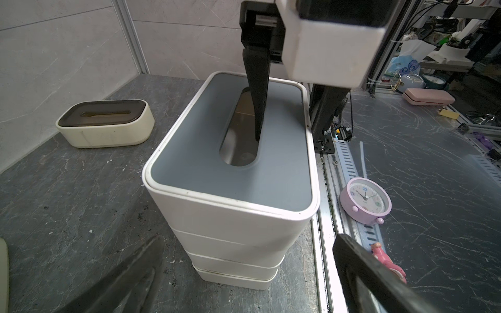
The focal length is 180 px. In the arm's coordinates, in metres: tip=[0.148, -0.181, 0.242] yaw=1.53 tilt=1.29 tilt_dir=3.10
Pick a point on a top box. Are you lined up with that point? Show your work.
Top box: pixel (230, 173)
Going straight down, the gripper lands at: (251, 312)
Error right in the image ≈ -0.014 m
Error up in the image ≈ 0.041 m
Image right, in the arm's axes = (cos(yaw), sin(yaw)) = (cos(1.53), sin(1.53)) = (0.041, 0.999)
Image up, in the arm's axes = (-sin(yaw), cos(yaw)) = (-0.999, 0.041)
Move = error right × image right + error up × image up = -0.014 × (0.041, 0.999) + 0.041 × (-0.999, 0.041) = (-0.042, -0.012) m
New position = tip + move = (0.148, -0.181) + (-0.042, -0.012) = (0.106, -0.193) m
Length of the move = √((-0.042)² + (-0.012)²) = 0.044 m
Lined up (within 0.02 m)? 0.044 ≥ 0.02, so no
